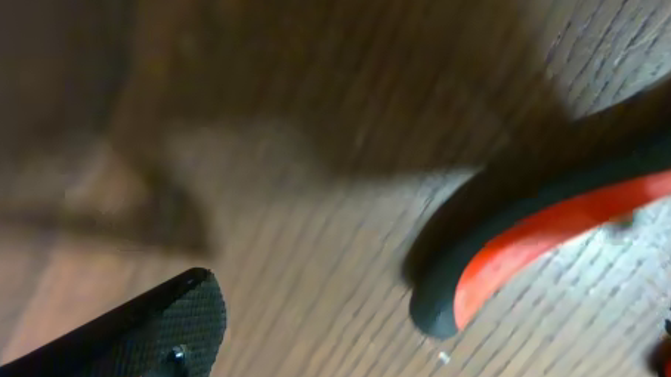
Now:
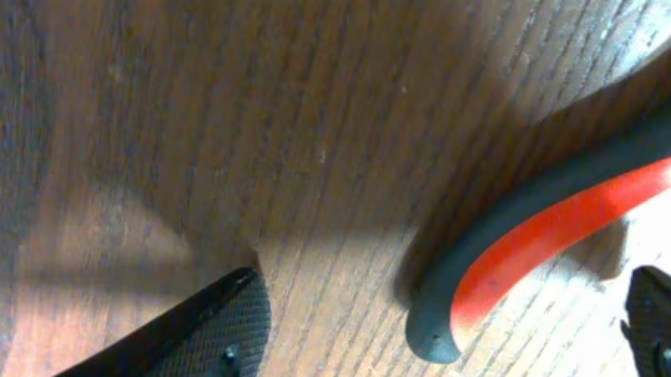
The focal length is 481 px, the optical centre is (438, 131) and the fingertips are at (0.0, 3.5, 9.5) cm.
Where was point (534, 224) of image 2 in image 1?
[539, 218]
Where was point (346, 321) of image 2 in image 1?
[353, 295]
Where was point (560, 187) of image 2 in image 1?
[566, 187]
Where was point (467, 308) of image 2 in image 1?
[471, 289]
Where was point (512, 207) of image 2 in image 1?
[520, 203]
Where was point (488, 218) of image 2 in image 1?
[496, 212]
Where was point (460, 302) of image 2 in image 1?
[464, 284]
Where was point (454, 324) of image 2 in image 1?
[456, 303]
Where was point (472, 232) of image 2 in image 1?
[480, 225]
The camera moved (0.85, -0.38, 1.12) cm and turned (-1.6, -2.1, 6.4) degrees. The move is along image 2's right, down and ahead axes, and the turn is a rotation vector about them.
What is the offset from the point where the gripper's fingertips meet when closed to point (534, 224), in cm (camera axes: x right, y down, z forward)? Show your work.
Same point in image 1: (539, 218)
Lens distortion: small
With the camera's turn undone = (539, 218) rotated by (1.6, 2.1, -6.4) degrees = (565, 192)
Disparity in y = 192 − 224 = -32 px
Pixels from centre = 192 − 131 = 61 px
Depth = (focal length × move down − pixels from centre × move ahead) / disparity = (481 × (-0.38) − 61 × 1.12) / (-32) = (-182.78 − 68.32) / (-32) = -251.1 / (-32) = 7.8 cm
Right of the camera = (x − centre x) × depth / focal length = (534 − 438) × 7.8 / 481 = 1.6 cm
Down from the camera = (y − centre y) × depth / focal length = (224 − 131) × 7.8 / 481 = 1.5 cm
Offset = (right, down, depth) − fingertips = (1.6, 1.5, 7.8) − (0.0, 3.5, 9.5) = (1.6, -2.0, -1.7) cm
If I closed now, would that point be between the fingertips? no
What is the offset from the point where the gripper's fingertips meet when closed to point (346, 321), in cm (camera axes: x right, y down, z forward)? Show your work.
Same point in image 1: (353, 295)
Lens distortion: small
With the camera's turn undone = (353, 295) rotated by (1.6, 2.1, -6.4) degrees = (389, 287)
Disparity in x = 389 − 346 = 43 px
Pixels from centre = 389 − 438 = -49 px
Depth = (focal length × move right − pixels from centre × move ahead) / disparity = (481 × 0.85 − (-49) × 1.12) / 43 = (408.85 − (-54.88)) / 43 = 463.73 / 43 = 10.8 cm
Right of the camera = (x − centre x) × depth / focal length = (346 − 438) × 10.8 / 481 = -2.1 cm
Down from the camera = (y − centre y) × depth / focal length = (321 − 131) × 10.8 / 481 = 4.3 cm
Offset = (right, down, depth) − fingertips = (-2.1, 4.3, 10.8) − (0.0, 3.5, 9.5) = (-2.1, 0.8, 1.3) cm
If I closed now, would that point be between the fingertips? maybe
